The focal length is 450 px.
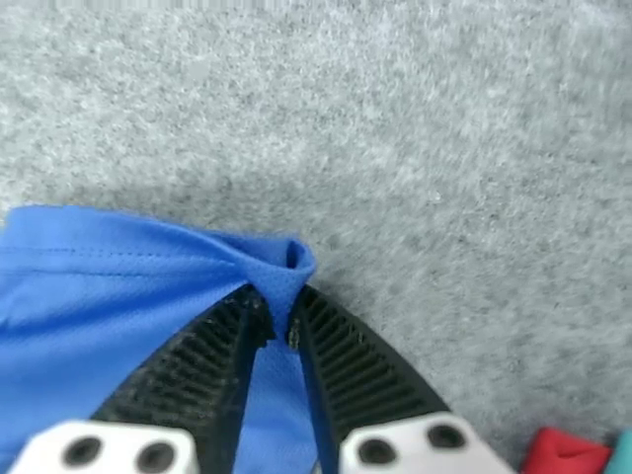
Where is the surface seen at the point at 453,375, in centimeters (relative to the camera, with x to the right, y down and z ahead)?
(4.6, 4.7, 14.6)

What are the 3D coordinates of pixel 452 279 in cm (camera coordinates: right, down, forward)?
(4.5, 1.6, 14.3)

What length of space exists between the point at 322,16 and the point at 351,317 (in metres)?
0.089

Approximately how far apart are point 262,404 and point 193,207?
65 millimetres

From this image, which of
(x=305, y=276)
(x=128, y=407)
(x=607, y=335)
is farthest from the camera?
(x=607, y=335)

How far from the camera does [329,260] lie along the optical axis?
0.465 ft

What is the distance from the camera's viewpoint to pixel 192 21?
0.134 meters

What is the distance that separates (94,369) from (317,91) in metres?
0.110

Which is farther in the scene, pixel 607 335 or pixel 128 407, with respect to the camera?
pixel 607 335

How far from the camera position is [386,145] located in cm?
13.8

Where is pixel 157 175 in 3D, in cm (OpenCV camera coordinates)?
(-4.7, -1.7, 13.8)

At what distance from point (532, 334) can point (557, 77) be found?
3.16 inches

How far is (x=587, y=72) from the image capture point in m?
0.136

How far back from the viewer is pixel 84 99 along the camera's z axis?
136 mm

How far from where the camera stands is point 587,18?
13.4 centimetres

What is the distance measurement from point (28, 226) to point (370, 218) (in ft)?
0.338

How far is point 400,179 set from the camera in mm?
139

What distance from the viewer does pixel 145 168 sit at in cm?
13.8

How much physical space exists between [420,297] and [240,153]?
73 millimetres

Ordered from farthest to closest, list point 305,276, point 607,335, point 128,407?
1. point 607,335
2. point 305,276
3. point 128,407

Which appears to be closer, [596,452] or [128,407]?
[128,407]

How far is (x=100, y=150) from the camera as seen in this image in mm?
137
